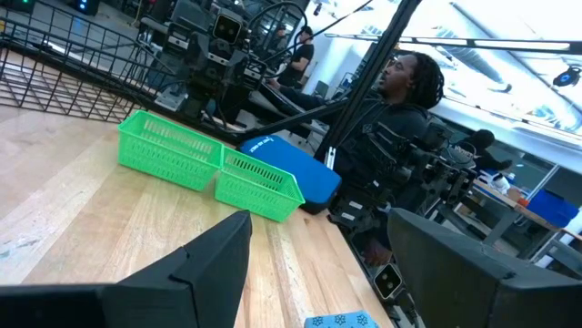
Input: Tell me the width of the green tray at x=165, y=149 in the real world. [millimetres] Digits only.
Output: 142
